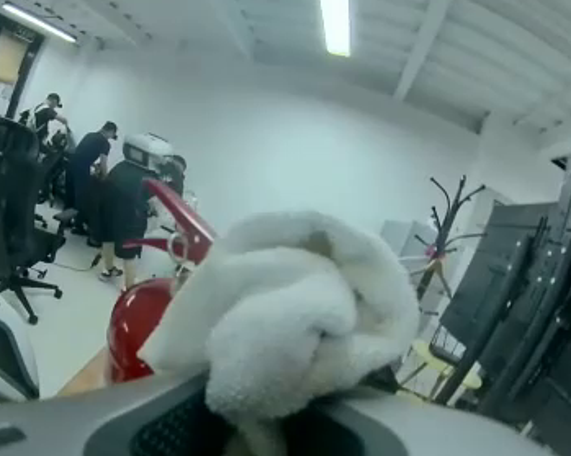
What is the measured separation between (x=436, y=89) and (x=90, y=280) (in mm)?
3724

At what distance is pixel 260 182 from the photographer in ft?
8.173

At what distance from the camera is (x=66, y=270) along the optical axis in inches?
66.99

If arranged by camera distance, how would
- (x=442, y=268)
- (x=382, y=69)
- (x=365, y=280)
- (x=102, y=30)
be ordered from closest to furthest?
(x=365, y=280) < (x=442, y=268) < (x=382, y=69) < (x=102, y=30)

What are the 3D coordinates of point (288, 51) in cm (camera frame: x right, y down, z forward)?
(8.4, -200.0, 247.6)

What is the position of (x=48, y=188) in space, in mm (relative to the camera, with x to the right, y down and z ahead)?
(-2930, -523, 2235)

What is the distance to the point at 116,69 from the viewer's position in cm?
289.4

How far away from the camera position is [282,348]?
6.7 centimetres

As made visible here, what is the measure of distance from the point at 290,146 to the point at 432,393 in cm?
241.6

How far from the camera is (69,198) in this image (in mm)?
2264

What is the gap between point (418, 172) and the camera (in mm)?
2229

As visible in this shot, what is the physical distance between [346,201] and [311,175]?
1.370 ft

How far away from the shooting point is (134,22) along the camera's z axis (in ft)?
8.006

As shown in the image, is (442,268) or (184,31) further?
(184,31)

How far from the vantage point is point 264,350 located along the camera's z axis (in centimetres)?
6.7

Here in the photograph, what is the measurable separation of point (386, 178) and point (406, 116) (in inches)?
26.72

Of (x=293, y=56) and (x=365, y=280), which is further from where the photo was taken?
(x=293, y=56)

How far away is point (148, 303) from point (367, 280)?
15.9 centimetres

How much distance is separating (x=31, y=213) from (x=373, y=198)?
2591 millimetres

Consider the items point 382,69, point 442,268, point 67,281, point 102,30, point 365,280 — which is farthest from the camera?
point 102,30

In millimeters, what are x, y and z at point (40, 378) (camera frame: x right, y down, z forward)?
(-1246, 791, 774)

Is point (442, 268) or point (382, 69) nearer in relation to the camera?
point (442, 268)

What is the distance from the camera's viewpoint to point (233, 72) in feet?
8.485
